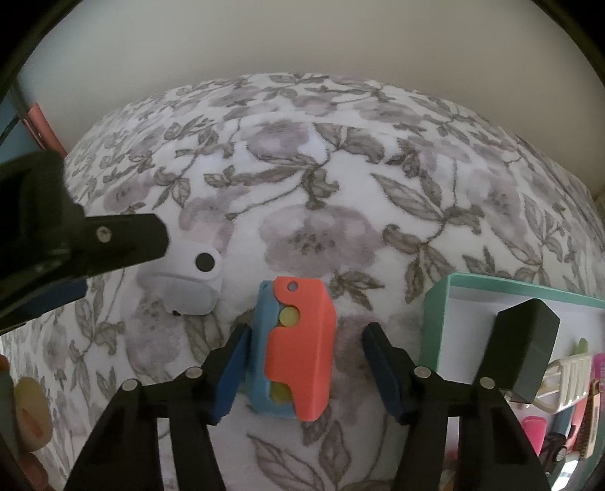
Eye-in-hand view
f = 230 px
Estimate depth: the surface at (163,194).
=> About 17.4 cm from the camera.
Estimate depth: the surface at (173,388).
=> About 6.4 cm from the camera.
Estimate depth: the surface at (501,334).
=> About 9.5 cm from the camera.
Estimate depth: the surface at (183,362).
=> About 11.7 cm from the camera.
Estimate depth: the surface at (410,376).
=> About 7.0 cm from the camera.
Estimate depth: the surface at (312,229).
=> About 14.7 cm from the camera.
